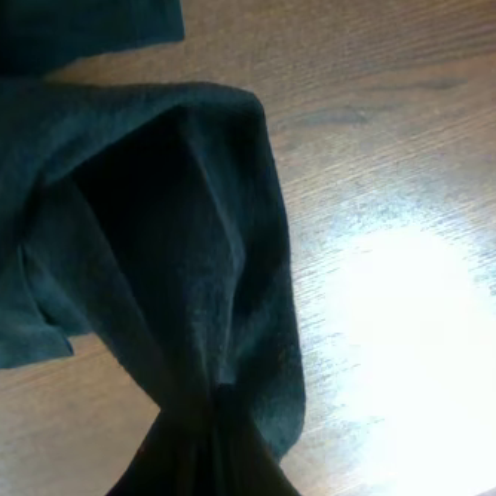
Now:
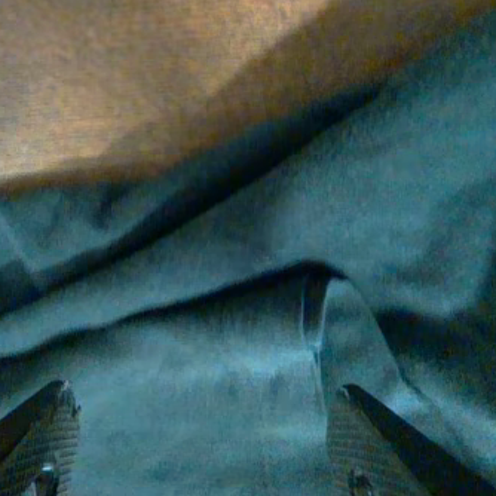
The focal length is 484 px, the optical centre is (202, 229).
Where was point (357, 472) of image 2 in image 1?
on the gripper
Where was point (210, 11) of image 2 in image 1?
out of view
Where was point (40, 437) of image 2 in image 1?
on the gripper
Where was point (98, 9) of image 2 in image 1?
out of view
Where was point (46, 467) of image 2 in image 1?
on the gripper
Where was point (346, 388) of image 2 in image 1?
on the gripper
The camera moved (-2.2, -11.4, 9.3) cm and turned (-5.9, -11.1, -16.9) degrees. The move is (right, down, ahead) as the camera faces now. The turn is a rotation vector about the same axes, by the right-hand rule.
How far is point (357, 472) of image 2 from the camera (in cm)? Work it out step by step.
Same point in image 1: it moves with the camera, so can't triangulate
Depth by eye ≈ 8.1 cm
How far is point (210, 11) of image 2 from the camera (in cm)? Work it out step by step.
Same point in image 1: out of view, so can't triangulate
Depth by eye ≈ 12.0 cm
